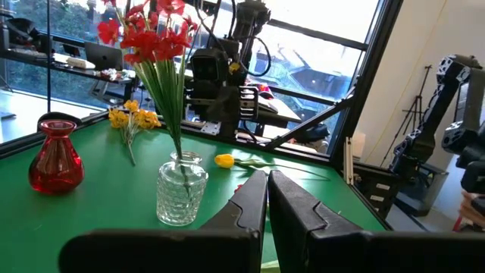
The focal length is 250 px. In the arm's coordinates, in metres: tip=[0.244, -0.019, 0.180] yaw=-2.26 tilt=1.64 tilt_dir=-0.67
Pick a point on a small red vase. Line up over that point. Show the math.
Small red vase: pixel (56, 170)
Where the gripper would land: below the image
Offset right in the image ≈ -0.256 m
Offset up in the image ≈ 0.228 m
Image right, in the arm's axes = (cos(yaw), sin(yaw)) = (cos(-2.26), sin(-2.26)) = (-0.636, -0.772)
Image up, in the arm's axes = (-sin(yaw), cos(yaw)) = (0.772, -0.636)
Move = offset right × image right + offset up × image up = -0.256 × (-0.636, -0.772) + 0.228 × (0.772, -0.636) = (0.339, 0.053) m
Goal = tip + move = (0.244, -0.019) + (0.339, 0.053) = (0.583, 0.034) m
Distance to move = √(0.339² + 0.053²) = 0.343 m
Already lined up (within 0.02 m)? 0.343 ≥ 0.02, so no
